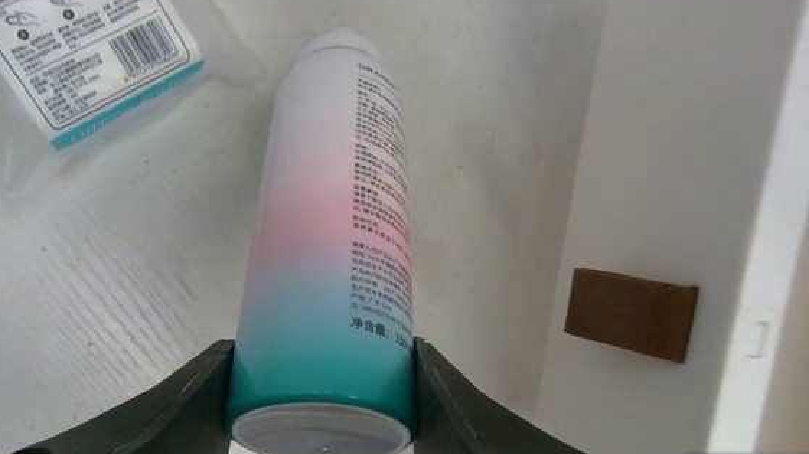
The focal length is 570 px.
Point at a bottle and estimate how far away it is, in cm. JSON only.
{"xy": [323, 366], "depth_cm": 11.4}
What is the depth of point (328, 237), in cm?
13.2
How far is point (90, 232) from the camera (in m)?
0.237
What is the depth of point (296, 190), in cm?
14.1
